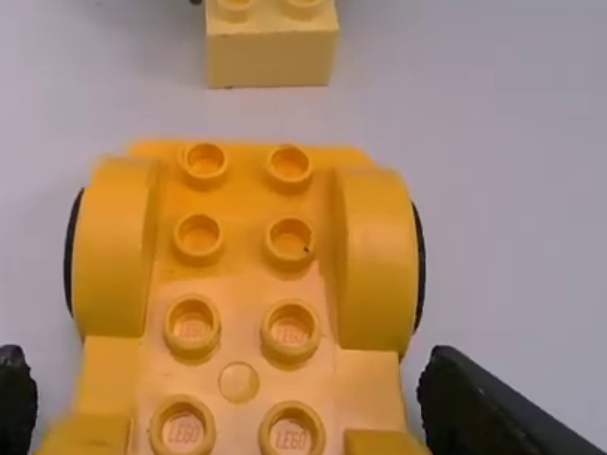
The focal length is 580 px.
| the pale yellow block located at (273, 28) camera depth | 13.7 cm. |
| wrist-cam fingertip alignment to the pale yellow block located at (273, 28) | 1.2 cm to the right; 4.2 cm up. |
